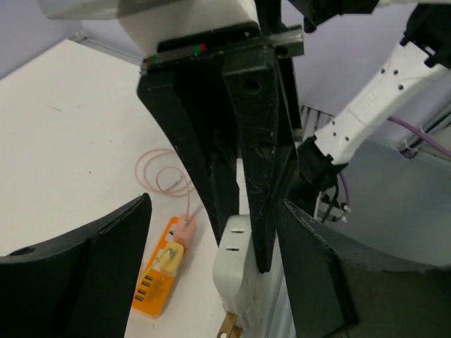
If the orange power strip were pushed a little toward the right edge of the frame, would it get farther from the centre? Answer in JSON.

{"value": "no"}

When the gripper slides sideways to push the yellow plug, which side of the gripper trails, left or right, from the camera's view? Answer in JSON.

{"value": "right"}

